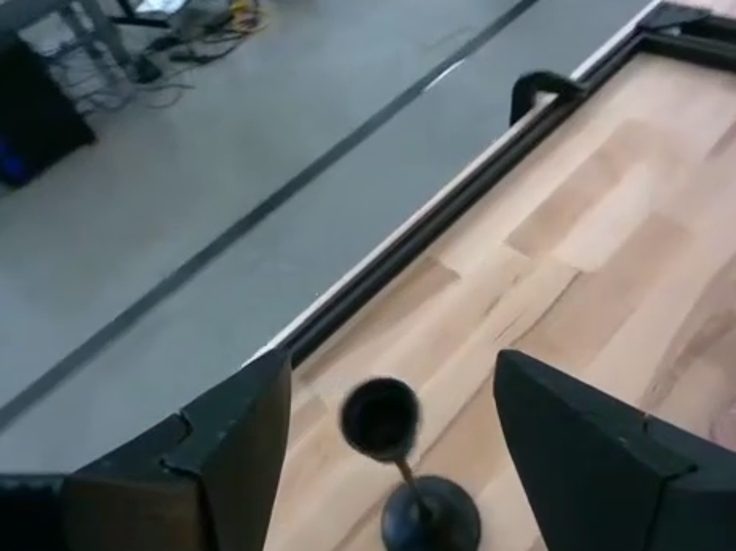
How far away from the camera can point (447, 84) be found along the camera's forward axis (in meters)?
2.12

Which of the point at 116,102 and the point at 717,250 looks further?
the point at 116,102

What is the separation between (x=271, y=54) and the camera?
101.17 inches

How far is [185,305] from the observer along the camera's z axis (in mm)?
1683

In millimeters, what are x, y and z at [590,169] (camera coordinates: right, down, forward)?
(227, -109, 536)

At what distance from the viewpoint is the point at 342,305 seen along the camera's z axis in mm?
477

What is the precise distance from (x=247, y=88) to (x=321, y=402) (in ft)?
7.53

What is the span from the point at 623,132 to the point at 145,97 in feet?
8.42

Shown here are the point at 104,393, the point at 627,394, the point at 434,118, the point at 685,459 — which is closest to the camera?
the point at 685,459

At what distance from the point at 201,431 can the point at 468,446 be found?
1.154 feet

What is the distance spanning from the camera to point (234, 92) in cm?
242.0

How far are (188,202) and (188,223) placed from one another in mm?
118

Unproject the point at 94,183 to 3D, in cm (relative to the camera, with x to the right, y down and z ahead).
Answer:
(-120.4, -40.6, 220.8)

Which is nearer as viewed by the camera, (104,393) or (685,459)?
(685,459)

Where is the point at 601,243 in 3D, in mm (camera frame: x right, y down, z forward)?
(213, -29, 478)

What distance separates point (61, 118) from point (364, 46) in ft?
4.65

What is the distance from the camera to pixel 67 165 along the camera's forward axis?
2.34m

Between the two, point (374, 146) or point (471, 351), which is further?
point (374, 146)

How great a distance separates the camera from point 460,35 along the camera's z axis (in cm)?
233.2

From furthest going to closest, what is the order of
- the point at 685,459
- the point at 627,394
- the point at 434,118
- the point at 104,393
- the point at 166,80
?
the point at 166,80
the point at 434,118
the point at 104,393
the point at 627,394
the point at 685,459

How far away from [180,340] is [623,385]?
4.729 feet

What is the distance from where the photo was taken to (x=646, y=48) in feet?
2.06

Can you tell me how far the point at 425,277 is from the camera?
1.616 feet
